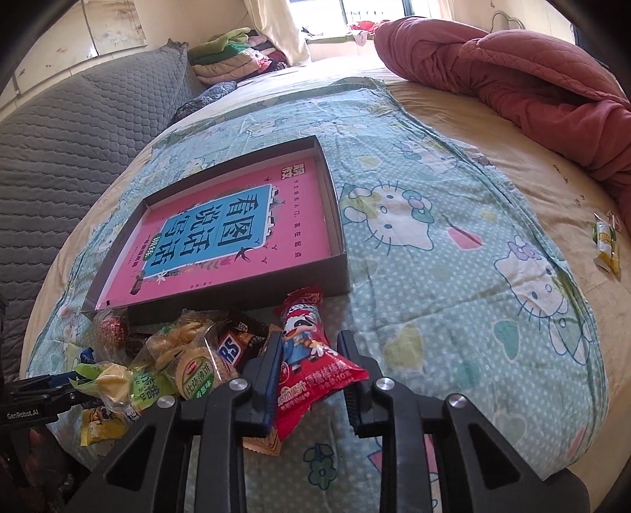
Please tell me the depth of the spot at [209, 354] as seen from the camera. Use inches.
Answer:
5 inches from the camera.
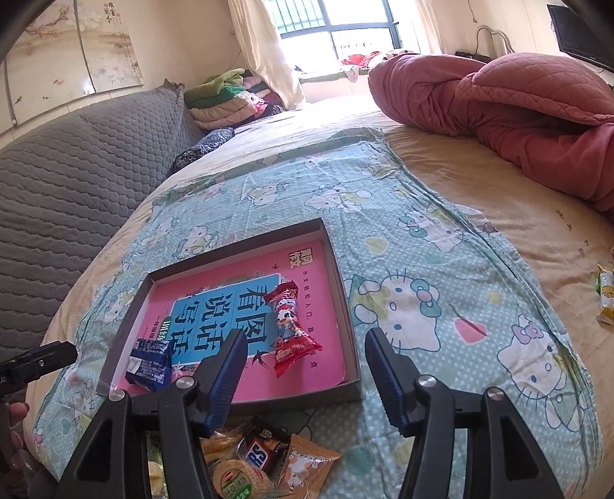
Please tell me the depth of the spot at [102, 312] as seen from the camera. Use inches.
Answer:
14 inches from the camera.
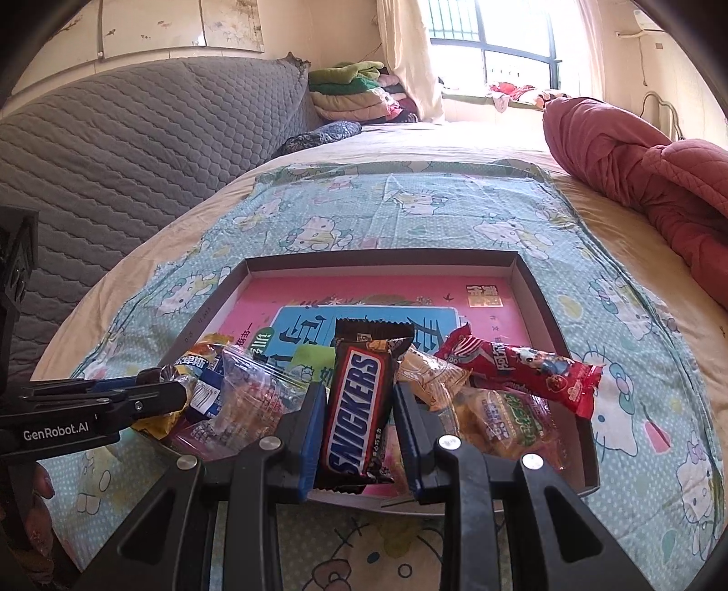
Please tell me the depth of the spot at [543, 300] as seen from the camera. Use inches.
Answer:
7 inches from the camera.
